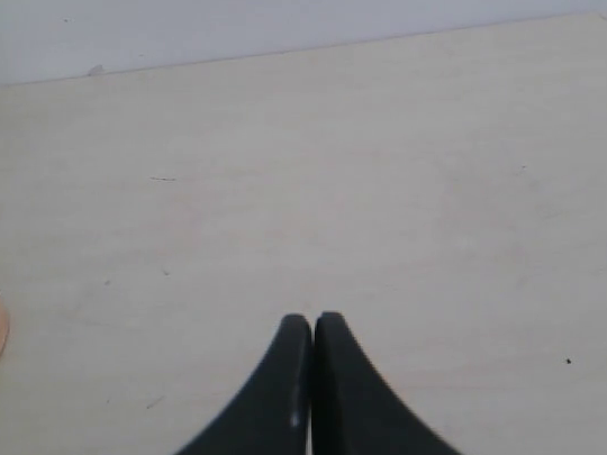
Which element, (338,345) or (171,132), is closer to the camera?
(338,345)

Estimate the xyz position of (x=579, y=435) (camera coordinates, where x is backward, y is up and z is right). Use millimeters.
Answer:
(-259, -96, 127)

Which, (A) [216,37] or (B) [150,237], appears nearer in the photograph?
(B) [150,237]

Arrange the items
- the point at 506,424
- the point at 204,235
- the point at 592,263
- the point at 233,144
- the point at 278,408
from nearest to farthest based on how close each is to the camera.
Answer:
1. the point at 278,408
2. the point at 506,424
3. the point at 592,263
4. the point at 204,235
5. the point at 233,144

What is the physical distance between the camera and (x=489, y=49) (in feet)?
1.93

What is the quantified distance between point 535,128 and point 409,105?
11.5cm

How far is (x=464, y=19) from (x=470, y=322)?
0.45 metres

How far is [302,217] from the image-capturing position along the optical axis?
40.6 centimetres

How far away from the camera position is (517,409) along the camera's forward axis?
0.27 m

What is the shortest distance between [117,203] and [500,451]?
32.9 cm

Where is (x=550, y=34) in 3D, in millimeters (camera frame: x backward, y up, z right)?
(-602, 213, 272)

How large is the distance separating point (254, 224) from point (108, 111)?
0.27m

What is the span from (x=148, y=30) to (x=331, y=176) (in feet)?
1.05

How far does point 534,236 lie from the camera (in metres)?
0.36

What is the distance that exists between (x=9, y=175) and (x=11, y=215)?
64 mm

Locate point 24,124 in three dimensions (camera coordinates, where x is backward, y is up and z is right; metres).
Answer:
(-0.577, 0.106, -0.286)

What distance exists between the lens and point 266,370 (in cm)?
9.2

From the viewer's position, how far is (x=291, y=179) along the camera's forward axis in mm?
446

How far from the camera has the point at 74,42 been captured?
62.4 cm

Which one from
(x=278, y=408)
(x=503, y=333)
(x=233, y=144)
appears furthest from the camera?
(x=233, y=144)

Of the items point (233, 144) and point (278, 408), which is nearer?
point (278, 408)

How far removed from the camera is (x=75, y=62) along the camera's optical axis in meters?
0.64

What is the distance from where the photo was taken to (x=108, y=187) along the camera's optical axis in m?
0.47
